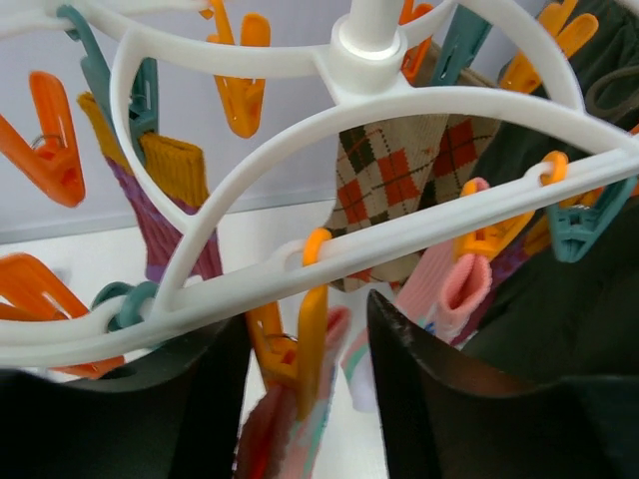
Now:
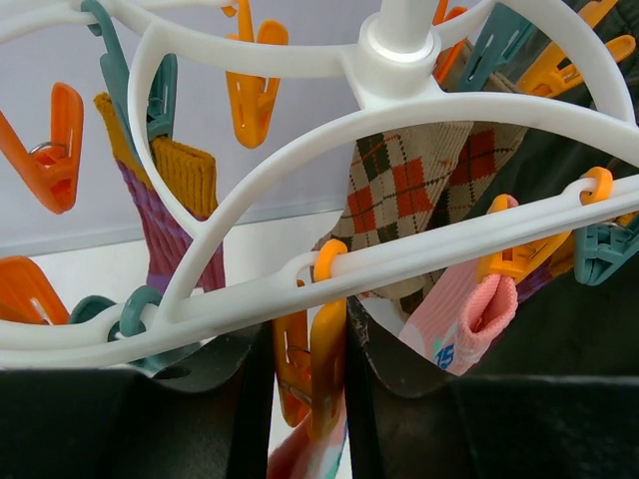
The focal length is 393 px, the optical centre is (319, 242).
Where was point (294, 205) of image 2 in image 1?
[295, 192]
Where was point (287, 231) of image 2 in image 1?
[288, 218]
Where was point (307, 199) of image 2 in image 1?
[308, 186]
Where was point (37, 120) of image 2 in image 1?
hidden
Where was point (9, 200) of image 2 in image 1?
[19, 185]
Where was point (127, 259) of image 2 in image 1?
[132, 244]
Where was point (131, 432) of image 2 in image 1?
on the gripper
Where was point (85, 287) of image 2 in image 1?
[92, 271]
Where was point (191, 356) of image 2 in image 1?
on the gripper
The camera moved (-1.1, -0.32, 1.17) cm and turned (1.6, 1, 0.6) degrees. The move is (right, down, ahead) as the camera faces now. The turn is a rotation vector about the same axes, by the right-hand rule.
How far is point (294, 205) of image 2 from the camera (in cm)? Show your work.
Match in image 1: (295, 192)
Lens distortion: small
With the camera's turn undone = (295, 192) rotated by (-1.6, -1, -0.6) degrees = (288, 203)
Shift in x = 288 - 294 = -6 px, too small to triangulate
Depth ≈ 68.8 cm
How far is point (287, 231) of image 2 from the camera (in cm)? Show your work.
Match in image 1: (288, 218)
Lens distortion: small
With the camera's turn undone = (288, 218) rotated by (-1.6, -1, -0.6) degrees = (281, 229)
Shift in x = 281 - 287 = -6 px, too small to triangulate
Depth ≈ 66.2 cm
